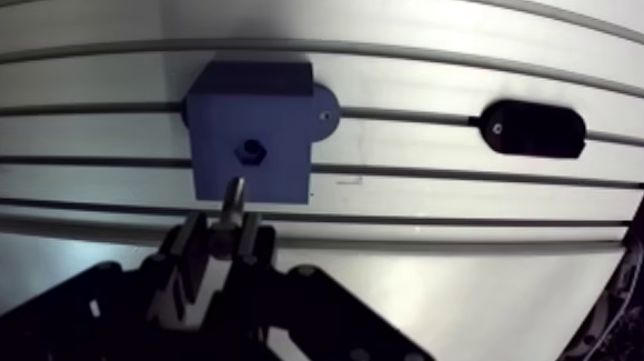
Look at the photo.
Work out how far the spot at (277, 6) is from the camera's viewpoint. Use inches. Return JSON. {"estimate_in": 10.8}
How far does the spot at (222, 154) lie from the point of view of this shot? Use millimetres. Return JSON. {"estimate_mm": 254}
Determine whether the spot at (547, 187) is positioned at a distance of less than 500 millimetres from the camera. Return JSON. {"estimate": true}
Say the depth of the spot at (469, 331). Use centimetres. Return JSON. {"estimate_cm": 45.0}
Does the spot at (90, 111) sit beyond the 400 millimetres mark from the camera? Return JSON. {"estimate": false}
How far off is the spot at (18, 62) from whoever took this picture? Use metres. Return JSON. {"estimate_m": 0.278}
